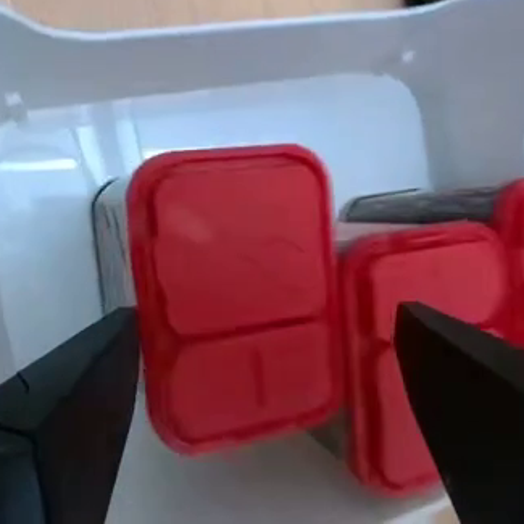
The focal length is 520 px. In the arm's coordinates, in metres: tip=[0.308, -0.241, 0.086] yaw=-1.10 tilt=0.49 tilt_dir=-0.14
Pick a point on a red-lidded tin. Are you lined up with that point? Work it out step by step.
Red-lidded tin: pixel (234, 292)
Where the gripper would land: (262, 324)
Error right in the picture ~ -0.006 m
Error up in the picture ~ 0.006 m
Picture right, in the arm's axes = (cos(yaw), sin(yaw)) = (cos(-1.10), sin(-1.10)) = (0.454, -0.891)
Picture up, in the arm's axes = (-sin(yaw), cos(yaw)) = (0.891, 0.454)
Move = error right * picture right + error up * picture up = -0.006 * (0.454, -0.891) + 0.006 * (0.891, 0.454) = (0.003, 0.008) m
Goal = tip + move = (0.308, -0.241) + (0.003, 0.008) = (0.311, -0.233) m
Distance to move = sqrt(0.003**2 + 0.008**2) = 0.009 m
Lined up (within 0.02 m)? 0.009 < 0.02, so yes
